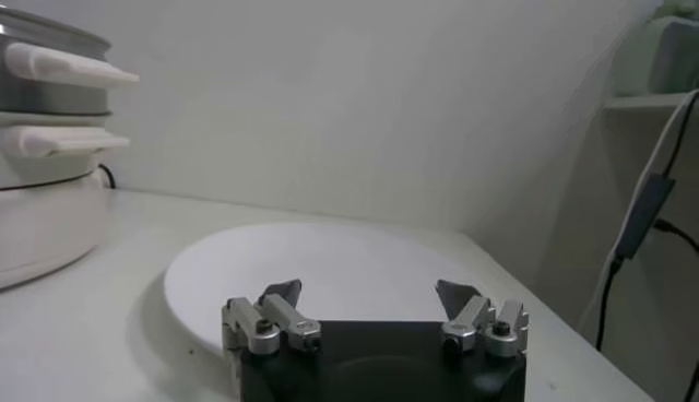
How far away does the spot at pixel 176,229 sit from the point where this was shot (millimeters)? around 493 millimeters
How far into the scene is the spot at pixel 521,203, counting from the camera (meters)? around 0.699 meters
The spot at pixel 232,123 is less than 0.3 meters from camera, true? nope
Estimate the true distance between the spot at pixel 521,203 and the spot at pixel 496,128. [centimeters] around 16.0 centimeters
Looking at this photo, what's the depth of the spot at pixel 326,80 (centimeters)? around 61.0 centimeters
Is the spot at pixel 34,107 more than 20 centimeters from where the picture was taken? yep
